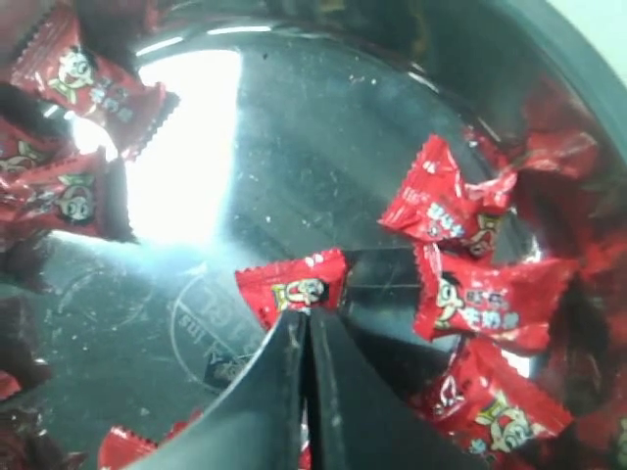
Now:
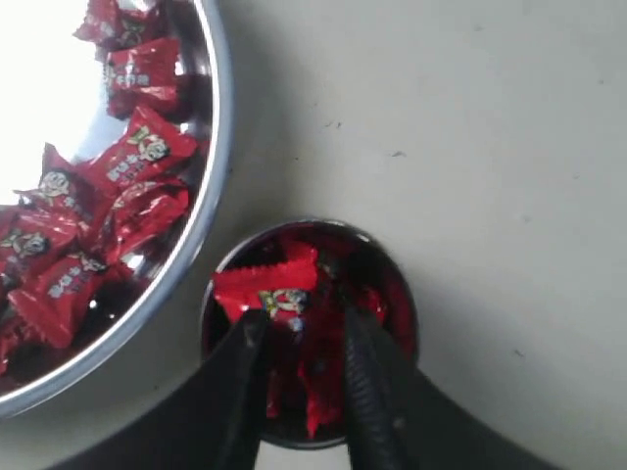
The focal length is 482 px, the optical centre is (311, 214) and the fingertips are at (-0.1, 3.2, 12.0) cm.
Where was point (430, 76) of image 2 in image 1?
out of view
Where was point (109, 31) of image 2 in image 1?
[453, 229]
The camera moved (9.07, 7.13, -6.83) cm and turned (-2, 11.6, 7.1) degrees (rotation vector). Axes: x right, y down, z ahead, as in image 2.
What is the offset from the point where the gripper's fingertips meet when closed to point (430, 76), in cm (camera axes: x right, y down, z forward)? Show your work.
Same point in image 1: out of view, so can't triangulate
Depth by eye ~ 22.7 cm
Right of the camera = (x - centre x) * depth / focal length = (430 - 311) * 22.7 / 482 = 5.6 cm
Down from the camera = (y - centre y) * depth / focal length = (76 - 214) * 22.7 / 482 = -6.5 cm
From the fingertips = (right, down, depth) - fingertips = (5.6, -6.5, 22.7) - (-0.1, 3.2, 12.0) = (5.7, -9.7, 10.7) cm
Would the fingertips close on that exact spot? no
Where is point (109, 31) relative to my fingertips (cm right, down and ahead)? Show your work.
Same point in image 1: (453, 229)
Lens distortion: small
Corrected for the turn = (453, 229) rotated by (2, -11.6, -7.1) degrees = (352, 201)
Shift in x = 352 - 109 = 243 px
Pixels from centre = 352 - 311 = 41 px
Depth = (focal length * move right - pixels from centre * move ahead) / shift = (482 * 9.07 - 41 * (-6.83)) / 243 = (4371.74 - (-280.03)) / 243 = 4651.77 / 243 = 19.1 cm
Right of the camera ~ -7.9 cm
Down from the camera ~ -7.1 cm
From the fingertips = (right, down, depth) - fingertips = (-7.9, -7.1, 19.1) - (-0.1, 3.2, 12.0) = (-7.8, -10.3, 7.1) cm
Would the fingertips close on that exact spot? no
